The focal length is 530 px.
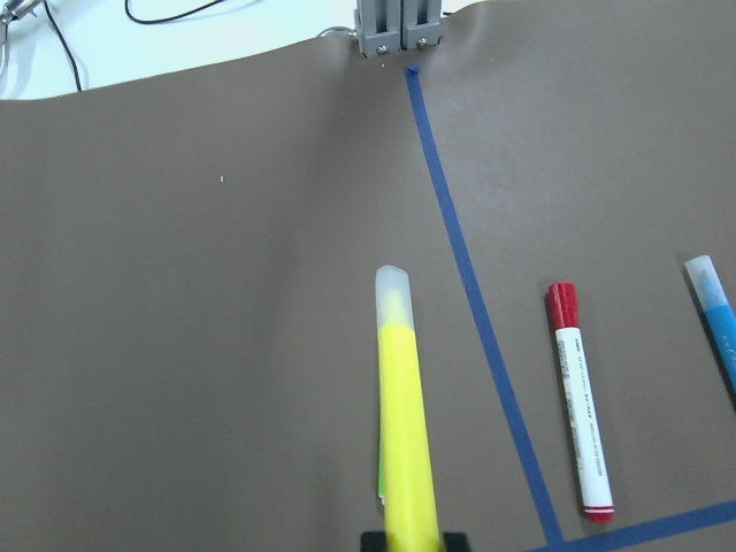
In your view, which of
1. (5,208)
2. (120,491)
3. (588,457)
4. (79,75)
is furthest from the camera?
(79,75)

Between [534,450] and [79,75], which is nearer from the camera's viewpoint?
[534,450]

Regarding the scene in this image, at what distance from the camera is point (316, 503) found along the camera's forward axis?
1.038 feet

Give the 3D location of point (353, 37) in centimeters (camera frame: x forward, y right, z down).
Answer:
(46.0, -1.3, -20.5)

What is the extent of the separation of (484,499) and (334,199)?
22.9cm

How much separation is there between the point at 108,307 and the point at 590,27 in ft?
1.465

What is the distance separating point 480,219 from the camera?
0.385m

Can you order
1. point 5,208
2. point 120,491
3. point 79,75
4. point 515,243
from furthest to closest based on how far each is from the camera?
1. point 79,75
2. point 5,208
3. point 515,243
4. point 120,491

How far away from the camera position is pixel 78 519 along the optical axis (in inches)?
12.63

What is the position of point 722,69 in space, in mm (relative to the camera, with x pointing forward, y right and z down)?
(425, 286, -165)

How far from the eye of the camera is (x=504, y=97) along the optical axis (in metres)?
0.427

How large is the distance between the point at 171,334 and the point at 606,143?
34.9 cm

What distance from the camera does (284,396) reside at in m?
0.343

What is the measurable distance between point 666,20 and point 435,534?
1.561ft

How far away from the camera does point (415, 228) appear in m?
0.386

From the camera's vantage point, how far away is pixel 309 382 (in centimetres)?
34.6

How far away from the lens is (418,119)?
1.388 ft

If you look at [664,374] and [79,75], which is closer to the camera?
[664,374]

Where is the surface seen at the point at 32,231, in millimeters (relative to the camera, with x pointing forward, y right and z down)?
(405, -257, -32)

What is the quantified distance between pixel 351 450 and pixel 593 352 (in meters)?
0.167

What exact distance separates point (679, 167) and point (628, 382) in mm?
172

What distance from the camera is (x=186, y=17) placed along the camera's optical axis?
55.0 centimetres

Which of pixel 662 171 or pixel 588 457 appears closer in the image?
pixel 588 457
